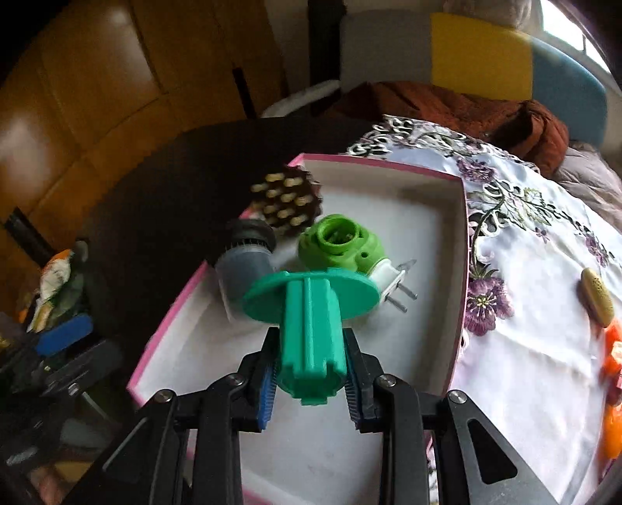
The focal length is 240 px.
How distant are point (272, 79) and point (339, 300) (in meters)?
1.424

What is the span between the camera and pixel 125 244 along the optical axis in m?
0.291

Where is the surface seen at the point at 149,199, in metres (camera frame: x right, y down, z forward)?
(-0.297, -0.135, 0.357)

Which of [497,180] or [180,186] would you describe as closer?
[497,180]

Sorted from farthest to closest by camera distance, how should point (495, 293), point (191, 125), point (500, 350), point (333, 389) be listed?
point (191, 125) > point (495, 293) > point (500, 350) > point (333, 389)

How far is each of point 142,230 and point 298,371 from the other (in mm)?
349

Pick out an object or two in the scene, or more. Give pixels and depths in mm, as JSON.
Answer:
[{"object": "teal flanged spool", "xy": [311, 311], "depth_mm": 99}, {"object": "pink-rimmed white box", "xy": [463, 232], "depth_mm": 163}]

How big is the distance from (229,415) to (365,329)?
117mm

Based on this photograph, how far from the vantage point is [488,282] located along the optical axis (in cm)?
15.8

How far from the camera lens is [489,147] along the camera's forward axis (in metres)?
0.282

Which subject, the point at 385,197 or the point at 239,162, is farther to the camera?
the point at 239,162

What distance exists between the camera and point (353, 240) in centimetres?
15.2

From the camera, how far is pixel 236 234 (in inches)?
6.69

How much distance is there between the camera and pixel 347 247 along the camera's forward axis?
15.1 cm

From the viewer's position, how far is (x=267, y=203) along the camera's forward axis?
0.646 ft

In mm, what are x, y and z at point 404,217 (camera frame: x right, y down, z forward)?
(92, -52, 214)

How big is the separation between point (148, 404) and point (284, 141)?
1.355 ft

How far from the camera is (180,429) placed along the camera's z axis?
0.060 metres
